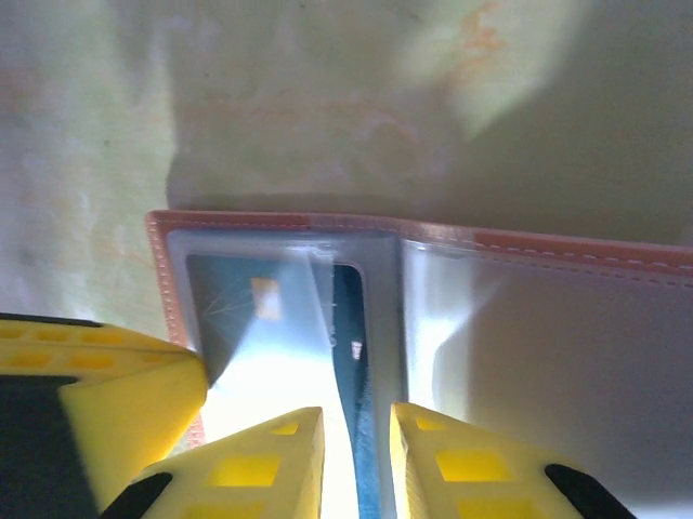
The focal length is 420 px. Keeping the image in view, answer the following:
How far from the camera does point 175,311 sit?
0.137 meters

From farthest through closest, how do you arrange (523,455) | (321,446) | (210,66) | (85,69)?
(85,69) > (210,66) > (321,446) > (523,455)

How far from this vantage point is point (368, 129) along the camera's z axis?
9.2 centimetres

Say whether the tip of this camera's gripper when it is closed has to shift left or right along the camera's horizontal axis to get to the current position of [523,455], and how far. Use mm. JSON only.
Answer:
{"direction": "right", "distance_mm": 26}

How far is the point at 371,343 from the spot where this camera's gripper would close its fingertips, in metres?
0.018

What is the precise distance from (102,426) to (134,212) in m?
0.073

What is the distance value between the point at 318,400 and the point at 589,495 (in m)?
0.065

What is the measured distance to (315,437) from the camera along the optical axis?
3.11 inches

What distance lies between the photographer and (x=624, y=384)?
8.1 cm

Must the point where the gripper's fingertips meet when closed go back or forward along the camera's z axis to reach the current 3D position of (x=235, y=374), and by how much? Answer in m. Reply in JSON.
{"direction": "forward", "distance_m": 0.025}

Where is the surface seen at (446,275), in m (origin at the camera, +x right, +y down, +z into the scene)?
(0.021, 0.003, 0.090)

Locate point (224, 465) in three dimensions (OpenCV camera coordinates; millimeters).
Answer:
(-21, 34, 69)

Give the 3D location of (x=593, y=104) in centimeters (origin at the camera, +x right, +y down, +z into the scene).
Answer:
(4.2, -2.7, 7.1)

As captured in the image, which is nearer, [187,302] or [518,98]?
[518,98]

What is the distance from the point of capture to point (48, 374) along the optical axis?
0.093 meters

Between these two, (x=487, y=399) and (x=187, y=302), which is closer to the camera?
(x=487, y=399)

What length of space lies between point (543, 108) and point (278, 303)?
0.070m

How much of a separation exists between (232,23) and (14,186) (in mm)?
136

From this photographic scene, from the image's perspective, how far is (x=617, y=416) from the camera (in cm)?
8.3

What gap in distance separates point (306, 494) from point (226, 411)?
0.068m

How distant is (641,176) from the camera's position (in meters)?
0.071

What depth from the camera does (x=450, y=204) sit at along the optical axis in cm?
8.8

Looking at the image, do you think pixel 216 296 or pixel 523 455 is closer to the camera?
pixel 523 455

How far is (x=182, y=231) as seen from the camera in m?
0.115

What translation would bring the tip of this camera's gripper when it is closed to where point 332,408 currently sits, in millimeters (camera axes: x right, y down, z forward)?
(-6, 1, 13)

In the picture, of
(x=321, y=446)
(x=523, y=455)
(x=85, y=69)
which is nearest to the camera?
(x=523, y=455)

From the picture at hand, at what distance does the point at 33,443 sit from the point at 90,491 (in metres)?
0.017
